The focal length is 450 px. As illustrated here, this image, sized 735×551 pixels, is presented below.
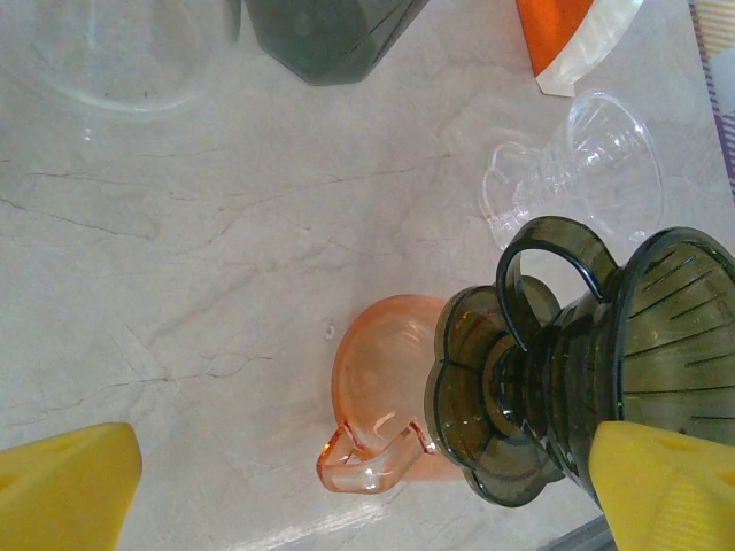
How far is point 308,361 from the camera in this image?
0.806 feet

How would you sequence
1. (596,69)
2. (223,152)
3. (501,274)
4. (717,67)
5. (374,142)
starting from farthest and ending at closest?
(717,67)
(596,69)
(374,142)
(223,152)
(501,274)

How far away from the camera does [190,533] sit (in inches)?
7.97

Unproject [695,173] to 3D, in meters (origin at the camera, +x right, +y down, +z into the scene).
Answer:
(0.395, -0.122, 0.527)

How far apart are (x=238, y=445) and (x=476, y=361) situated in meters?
0.123

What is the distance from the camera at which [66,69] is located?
21.0 centimetres

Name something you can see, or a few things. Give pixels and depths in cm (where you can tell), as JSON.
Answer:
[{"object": "clear dripper", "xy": [586, 172]}, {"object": "orange cup", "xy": [385, 392], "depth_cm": 26.4}, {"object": "green dripper", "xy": [597, 367], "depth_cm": 11.5}]

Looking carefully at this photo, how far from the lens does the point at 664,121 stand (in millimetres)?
510

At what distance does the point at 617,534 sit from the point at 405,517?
196 millimetres

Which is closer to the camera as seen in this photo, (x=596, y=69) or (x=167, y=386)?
(x=167, y=386)

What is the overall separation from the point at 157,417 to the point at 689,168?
1.985 feet

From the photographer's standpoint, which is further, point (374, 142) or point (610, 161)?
point (610, 161)

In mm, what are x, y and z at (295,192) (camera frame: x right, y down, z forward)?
(-37, -49, 259)

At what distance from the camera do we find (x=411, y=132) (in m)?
0.312

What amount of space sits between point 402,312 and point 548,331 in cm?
12.5

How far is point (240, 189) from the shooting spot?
0.243 m

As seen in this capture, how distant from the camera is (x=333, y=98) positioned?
284 mm

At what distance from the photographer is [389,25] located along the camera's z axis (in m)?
0.215
